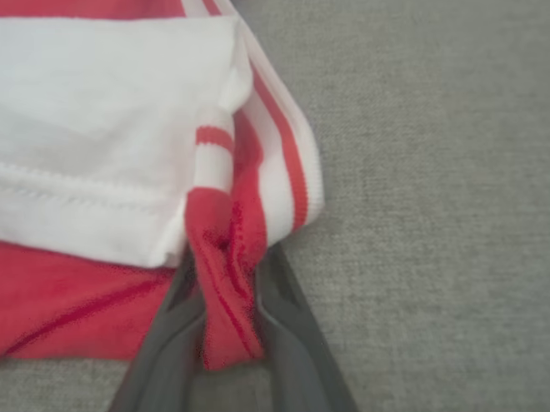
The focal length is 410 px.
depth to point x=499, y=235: 10.0 centimeters.
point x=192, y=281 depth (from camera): 8.4 centimeters.
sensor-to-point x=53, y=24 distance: 9.9 centimeters.
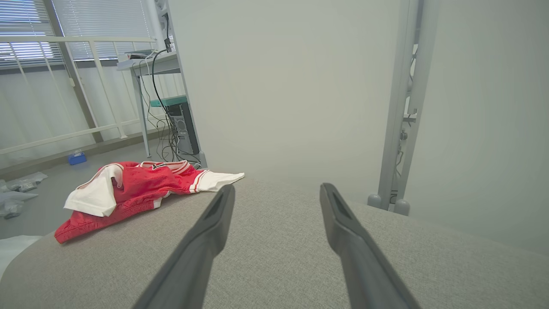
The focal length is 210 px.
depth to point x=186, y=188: 46.6 centimeters.
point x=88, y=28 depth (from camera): 201.9 centimeters.
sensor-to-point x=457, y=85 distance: 44.9 centimeters.
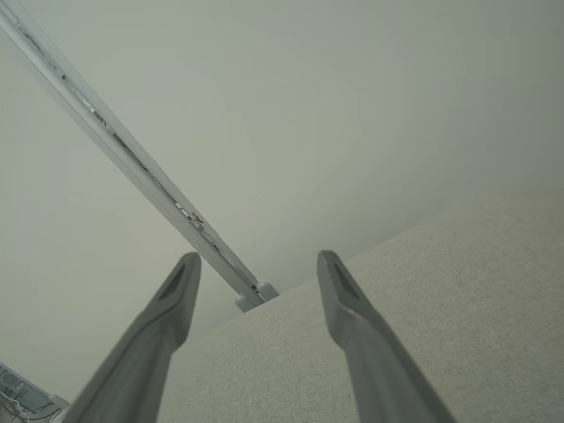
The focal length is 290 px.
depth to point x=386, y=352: 6.8 centimeters.
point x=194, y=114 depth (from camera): 59.2 centimeters.
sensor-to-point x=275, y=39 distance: 54.0 centimeters.
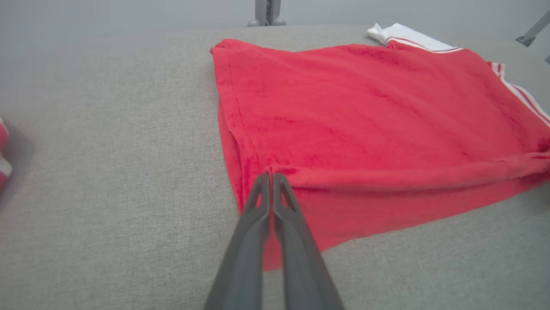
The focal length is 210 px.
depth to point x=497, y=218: 19.5 centimeters.
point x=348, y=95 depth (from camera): 24.5 centimeters.
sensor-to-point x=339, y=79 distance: 25.8 centimeters.
